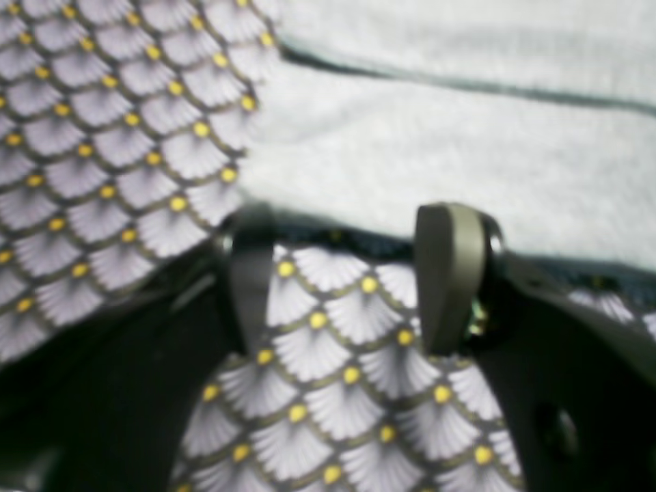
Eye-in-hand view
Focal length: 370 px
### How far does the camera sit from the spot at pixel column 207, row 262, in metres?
0.085 m.

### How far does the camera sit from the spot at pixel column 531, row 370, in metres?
0.071 m.

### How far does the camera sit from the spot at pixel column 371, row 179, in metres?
0.169 m.

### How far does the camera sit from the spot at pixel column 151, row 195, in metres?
0.186 m.

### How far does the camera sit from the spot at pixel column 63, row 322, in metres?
0.175 m.

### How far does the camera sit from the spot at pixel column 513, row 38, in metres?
0.180 m.

